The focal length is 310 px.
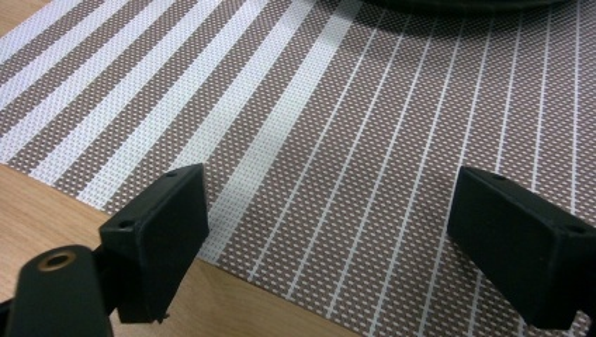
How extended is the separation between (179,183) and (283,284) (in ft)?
0.145

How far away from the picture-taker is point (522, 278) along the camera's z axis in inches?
2.57

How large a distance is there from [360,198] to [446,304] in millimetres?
41

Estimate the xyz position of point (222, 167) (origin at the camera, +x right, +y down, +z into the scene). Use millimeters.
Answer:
(-28, 0, 113)

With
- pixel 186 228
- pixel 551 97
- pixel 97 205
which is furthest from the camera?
pixel 551 97

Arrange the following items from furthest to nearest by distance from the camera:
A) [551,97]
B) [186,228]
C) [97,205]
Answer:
[551,97] → [97,205] → [186,228]

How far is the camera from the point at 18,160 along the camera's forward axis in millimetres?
115

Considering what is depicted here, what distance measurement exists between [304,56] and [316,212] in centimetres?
7.5

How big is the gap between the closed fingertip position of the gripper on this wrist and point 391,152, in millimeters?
29

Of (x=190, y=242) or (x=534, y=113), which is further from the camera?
(x=534, y=113)

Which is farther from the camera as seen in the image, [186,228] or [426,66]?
[426,66]

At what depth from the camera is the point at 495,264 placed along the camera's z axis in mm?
72

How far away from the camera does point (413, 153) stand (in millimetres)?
115

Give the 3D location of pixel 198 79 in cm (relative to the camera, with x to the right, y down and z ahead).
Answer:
(-4.3, -3.9, 13.3)

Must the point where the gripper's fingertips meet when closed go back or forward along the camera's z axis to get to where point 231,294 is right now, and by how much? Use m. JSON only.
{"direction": "back", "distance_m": 0.020}

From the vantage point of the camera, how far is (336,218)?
103mm

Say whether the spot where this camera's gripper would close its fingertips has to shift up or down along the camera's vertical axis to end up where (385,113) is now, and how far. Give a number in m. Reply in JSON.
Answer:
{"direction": "up", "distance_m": 0.029}

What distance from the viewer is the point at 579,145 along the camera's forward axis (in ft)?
0.380

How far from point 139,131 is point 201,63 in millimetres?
41

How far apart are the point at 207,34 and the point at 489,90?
13.0 centimetres

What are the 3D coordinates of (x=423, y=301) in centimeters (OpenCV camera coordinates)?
(3.8, 4.0, 9.1)

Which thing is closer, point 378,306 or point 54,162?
point 378,306

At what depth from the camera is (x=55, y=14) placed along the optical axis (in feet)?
0.509

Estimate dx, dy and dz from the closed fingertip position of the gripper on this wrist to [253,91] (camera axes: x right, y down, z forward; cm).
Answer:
(-2.7, -3.9, 1.7)

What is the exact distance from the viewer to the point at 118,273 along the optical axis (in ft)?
0.202

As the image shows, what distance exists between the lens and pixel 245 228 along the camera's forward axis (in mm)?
102

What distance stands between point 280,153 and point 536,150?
97mm
